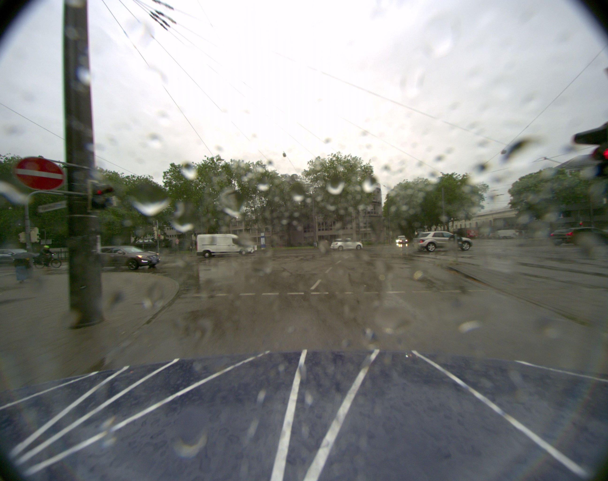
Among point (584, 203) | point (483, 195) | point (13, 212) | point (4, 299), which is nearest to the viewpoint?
point (4, 299)

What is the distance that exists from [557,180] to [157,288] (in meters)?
61.9

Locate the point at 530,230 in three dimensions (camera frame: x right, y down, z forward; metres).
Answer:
(50.43, -2.88, 47.76)

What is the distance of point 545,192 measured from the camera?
41753 mm

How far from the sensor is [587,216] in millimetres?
44088

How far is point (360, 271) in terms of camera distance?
10059 mm

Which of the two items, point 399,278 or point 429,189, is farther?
point 429,189

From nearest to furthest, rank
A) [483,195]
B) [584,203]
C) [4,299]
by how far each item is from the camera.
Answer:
[4,299] < [584,203] < [483,195]

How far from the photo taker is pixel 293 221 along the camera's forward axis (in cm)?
6075

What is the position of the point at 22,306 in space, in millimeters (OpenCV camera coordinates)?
(-8960, 2017, 6759)

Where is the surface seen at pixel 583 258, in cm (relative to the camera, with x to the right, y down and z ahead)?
(1476, 81, 1134)

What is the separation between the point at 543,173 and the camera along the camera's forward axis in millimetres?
40513

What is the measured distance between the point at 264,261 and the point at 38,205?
5694 cm

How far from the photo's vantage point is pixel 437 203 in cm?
5712

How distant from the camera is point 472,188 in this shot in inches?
2125

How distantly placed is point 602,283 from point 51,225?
235 ft

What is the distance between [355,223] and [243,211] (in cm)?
3124

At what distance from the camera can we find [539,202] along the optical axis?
41.1 meters

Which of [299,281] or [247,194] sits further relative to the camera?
[247,194]

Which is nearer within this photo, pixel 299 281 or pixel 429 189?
pixel 299 281

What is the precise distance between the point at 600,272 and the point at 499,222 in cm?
8406

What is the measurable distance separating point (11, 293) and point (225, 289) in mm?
9317

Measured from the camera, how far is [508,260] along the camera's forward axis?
463 inches
